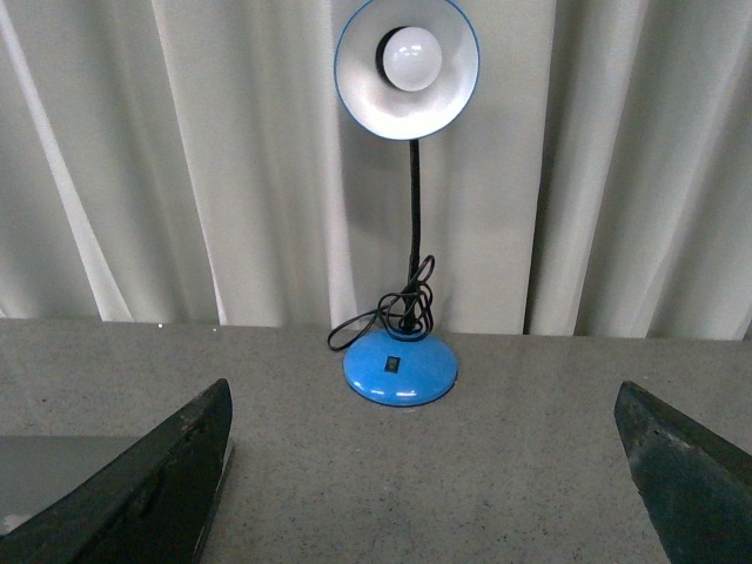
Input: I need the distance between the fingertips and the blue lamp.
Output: 44.2 cm
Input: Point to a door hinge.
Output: I don't see a door hinge.
